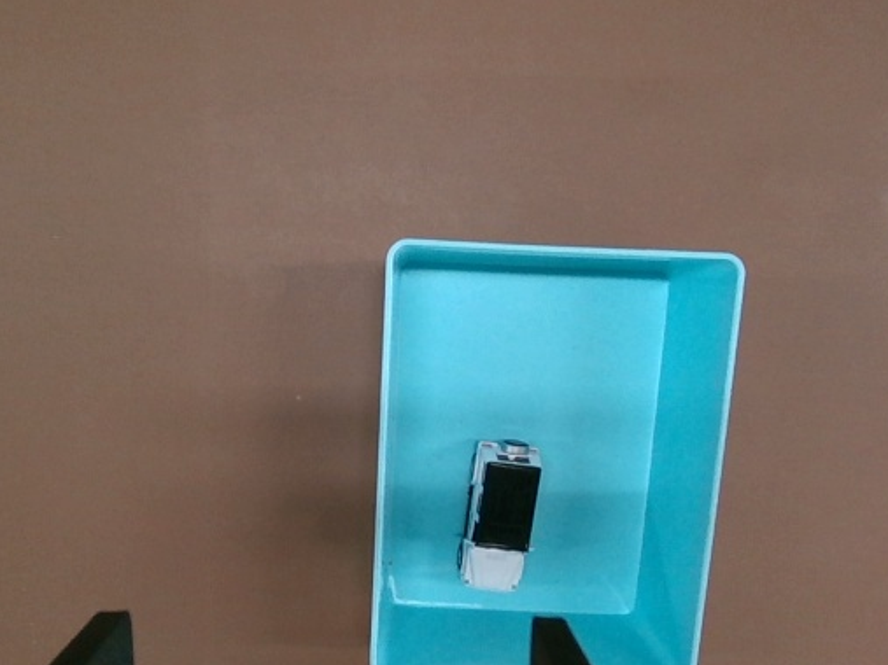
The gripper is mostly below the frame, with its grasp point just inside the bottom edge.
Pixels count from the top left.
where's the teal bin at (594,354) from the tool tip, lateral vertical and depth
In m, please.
right by 0.190 m; up by 0.041 m; forward by 0.402 m
